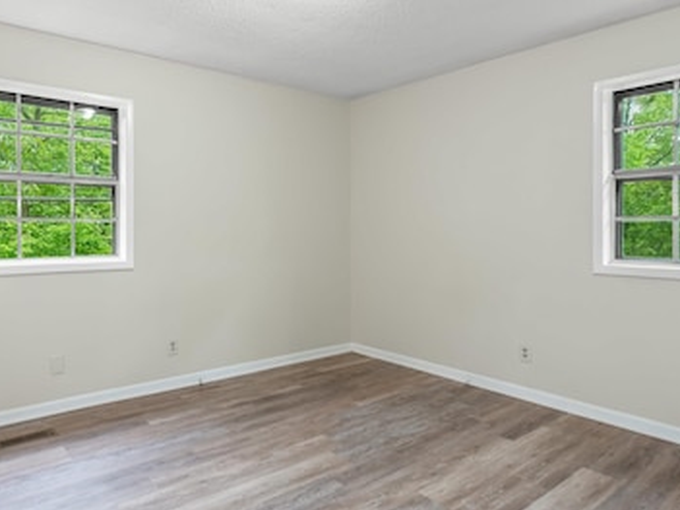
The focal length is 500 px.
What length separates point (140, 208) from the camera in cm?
358

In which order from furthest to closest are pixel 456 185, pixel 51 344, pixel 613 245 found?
pixel 456 185
pixel 613 245
pixel 51 344

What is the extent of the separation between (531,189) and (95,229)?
3.28 metres

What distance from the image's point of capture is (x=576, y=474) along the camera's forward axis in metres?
2.90

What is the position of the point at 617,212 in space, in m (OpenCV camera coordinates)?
(1.82, -0.31, 3.72)

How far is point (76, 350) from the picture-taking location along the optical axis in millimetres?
3273

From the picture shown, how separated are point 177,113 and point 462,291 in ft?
9.08

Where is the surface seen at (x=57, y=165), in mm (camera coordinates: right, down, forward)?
(-2029, -637, 3223)

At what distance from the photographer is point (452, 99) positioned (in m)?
4.36

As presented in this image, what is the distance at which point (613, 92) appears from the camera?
3.61 metres

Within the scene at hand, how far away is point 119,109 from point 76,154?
466 mm

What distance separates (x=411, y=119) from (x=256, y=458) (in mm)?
3227

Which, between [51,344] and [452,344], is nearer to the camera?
[51,344]

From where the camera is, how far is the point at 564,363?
3.87 meters

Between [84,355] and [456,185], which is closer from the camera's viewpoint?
[84,355]

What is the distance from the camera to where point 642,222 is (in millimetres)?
3647

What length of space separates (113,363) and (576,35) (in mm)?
4012

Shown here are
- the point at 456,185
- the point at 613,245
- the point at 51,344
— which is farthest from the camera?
the point at 456,185

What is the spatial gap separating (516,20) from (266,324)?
3030mm

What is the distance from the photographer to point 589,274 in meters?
3.73

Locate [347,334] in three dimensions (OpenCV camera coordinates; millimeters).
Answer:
(25, 805, 5265)

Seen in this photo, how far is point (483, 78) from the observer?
4.15 meters
